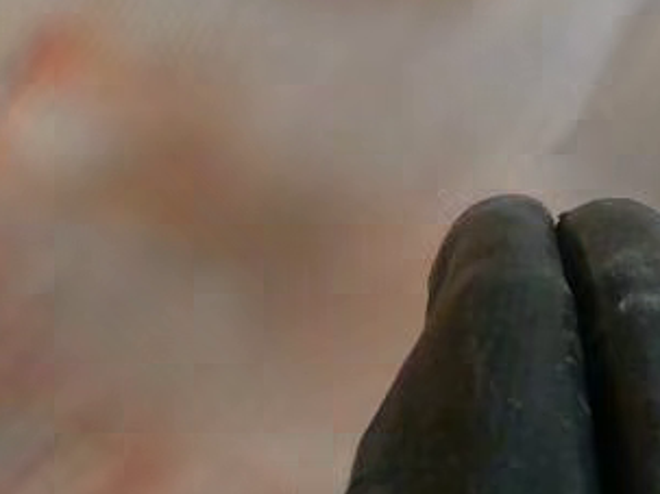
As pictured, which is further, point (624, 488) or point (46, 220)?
point (46, 220)

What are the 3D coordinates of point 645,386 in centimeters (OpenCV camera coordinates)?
(2.3, 1.0, 6.2)

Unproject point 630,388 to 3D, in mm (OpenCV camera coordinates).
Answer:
(22, 11, 63)

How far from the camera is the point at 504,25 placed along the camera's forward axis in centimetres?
13.3

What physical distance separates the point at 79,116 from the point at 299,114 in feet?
0.102

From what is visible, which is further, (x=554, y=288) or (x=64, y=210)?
(x=64, y=210)

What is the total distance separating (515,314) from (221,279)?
9.3 centimetres

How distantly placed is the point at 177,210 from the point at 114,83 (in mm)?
23

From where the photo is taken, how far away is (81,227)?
0.462 ft

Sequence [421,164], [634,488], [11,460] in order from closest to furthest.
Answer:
[634,488]
[421,164]
[11,460]

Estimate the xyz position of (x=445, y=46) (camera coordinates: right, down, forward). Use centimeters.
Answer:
(1.8, -3.1, 13.4)

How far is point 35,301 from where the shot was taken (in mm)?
150

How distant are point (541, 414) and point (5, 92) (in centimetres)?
9.5

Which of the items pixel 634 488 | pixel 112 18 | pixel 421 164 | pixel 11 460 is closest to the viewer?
pixel 634 488

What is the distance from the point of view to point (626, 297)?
0.228 feet

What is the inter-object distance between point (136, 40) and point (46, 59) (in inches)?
0.47

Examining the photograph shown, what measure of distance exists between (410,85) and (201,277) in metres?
0.047

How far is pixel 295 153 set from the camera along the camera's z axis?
141 millimetres

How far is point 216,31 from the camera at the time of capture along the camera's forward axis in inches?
5.01

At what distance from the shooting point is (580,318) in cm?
7.3

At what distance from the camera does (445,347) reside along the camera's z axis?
6.4 cm

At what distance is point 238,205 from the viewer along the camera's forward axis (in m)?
0.144

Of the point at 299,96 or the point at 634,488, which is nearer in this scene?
the point at 634,488
